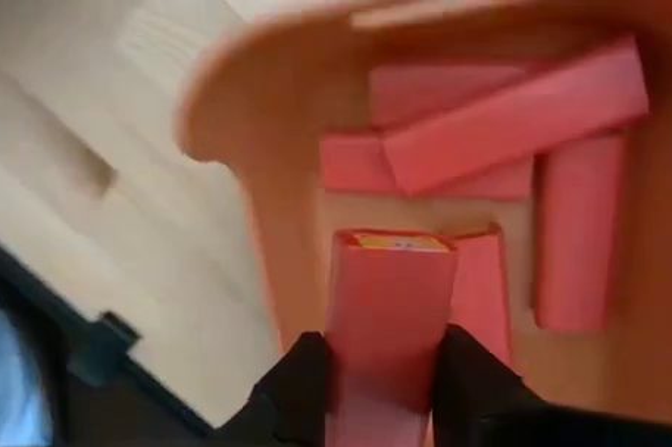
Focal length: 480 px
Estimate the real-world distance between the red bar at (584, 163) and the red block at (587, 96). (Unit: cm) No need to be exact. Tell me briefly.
About 3 centimeters, straight-line.
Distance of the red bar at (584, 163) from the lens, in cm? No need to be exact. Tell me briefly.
About 17 centimeters from the camera.
